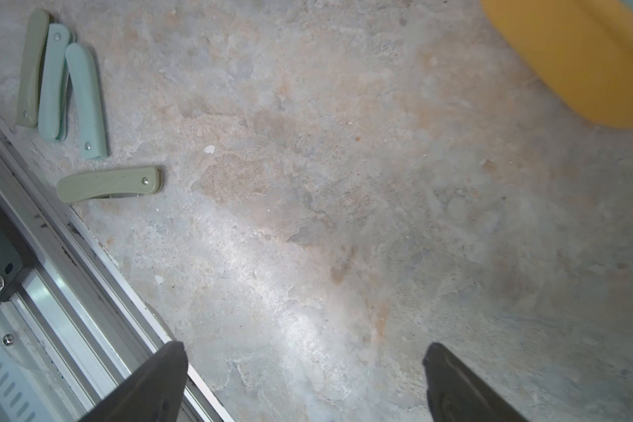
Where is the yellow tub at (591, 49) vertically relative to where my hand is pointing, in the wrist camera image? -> up: 3.8 in
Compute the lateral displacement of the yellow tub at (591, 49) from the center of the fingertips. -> right: 5.4 in
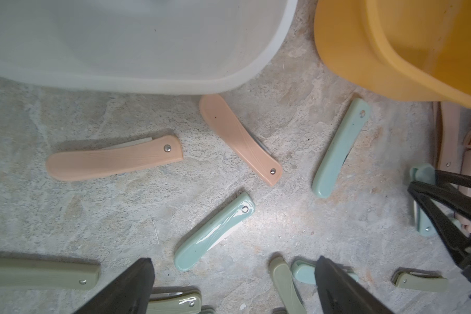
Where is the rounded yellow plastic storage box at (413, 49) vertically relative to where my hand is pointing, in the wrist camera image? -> up: 4.1 in
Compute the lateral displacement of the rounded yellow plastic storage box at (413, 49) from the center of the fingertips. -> right: 6.8 in
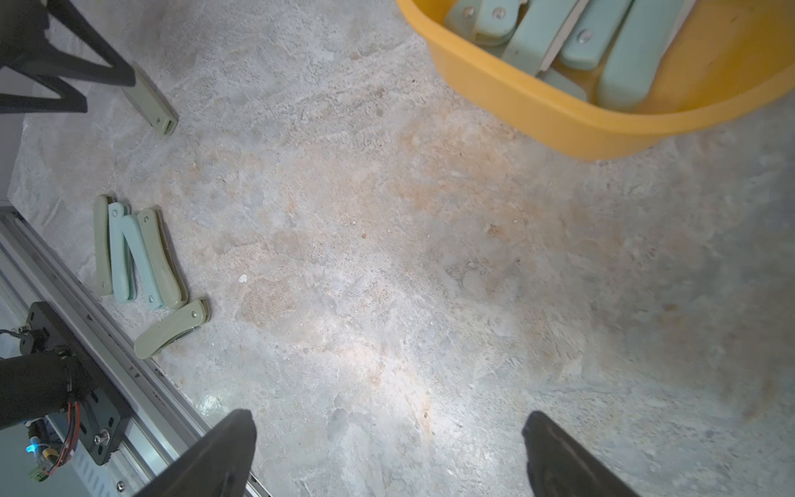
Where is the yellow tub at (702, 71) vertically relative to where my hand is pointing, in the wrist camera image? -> up: 4.1 in
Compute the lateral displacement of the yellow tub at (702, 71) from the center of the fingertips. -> right: 6.1 in
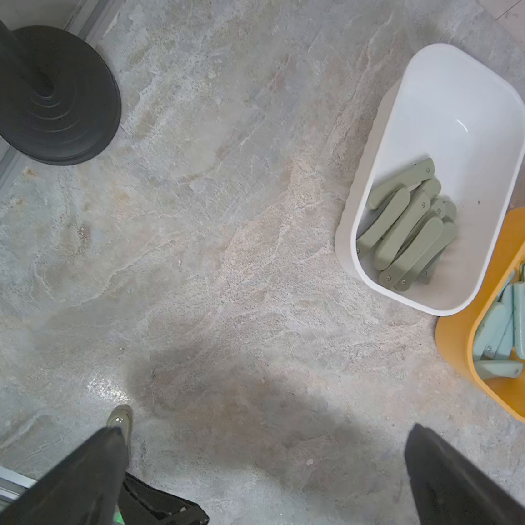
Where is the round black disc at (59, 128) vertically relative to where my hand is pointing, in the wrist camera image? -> up: 2.6 in
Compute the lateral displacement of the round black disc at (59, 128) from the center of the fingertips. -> left: 7.4 in
